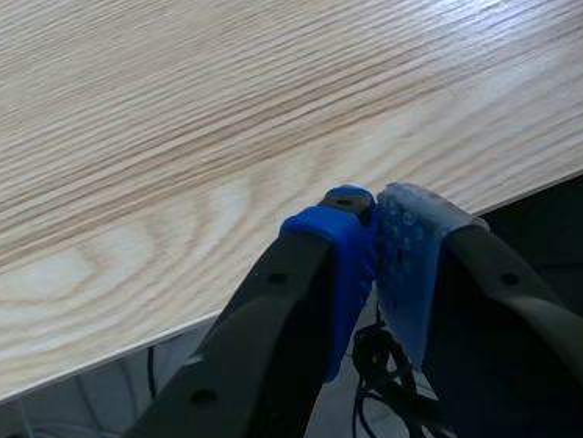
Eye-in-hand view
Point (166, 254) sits 18.3 centimetres from the camera.
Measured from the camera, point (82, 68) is 19.6 centimetres away.
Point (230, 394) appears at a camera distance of 6.9 centimetres.
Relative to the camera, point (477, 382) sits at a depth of 9.1 centimetres.
